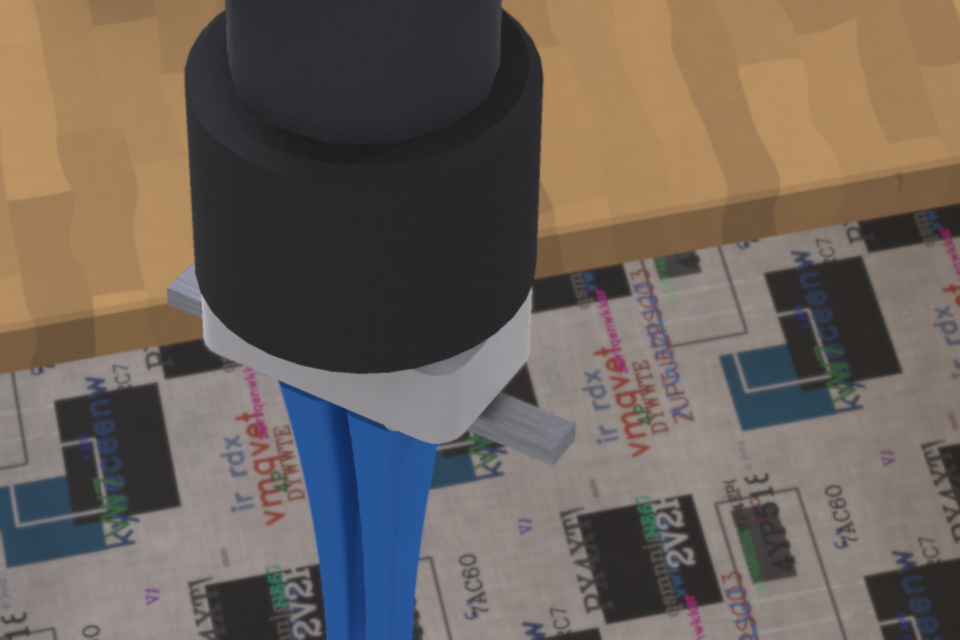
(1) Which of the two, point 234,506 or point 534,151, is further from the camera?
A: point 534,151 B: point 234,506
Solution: B
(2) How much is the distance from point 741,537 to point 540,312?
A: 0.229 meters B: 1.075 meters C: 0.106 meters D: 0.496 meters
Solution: A
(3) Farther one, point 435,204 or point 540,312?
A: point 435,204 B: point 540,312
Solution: B
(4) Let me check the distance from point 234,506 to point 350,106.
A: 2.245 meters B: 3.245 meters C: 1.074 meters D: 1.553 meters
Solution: D
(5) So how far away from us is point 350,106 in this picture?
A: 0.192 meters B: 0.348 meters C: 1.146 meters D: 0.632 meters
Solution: D
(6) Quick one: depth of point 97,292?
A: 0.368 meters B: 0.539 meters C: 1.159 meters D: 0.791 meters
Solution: C
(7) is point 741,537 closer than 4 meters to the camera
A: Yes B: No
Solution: A
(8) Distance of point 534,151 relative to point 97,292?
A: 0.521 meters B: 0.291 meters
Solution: A
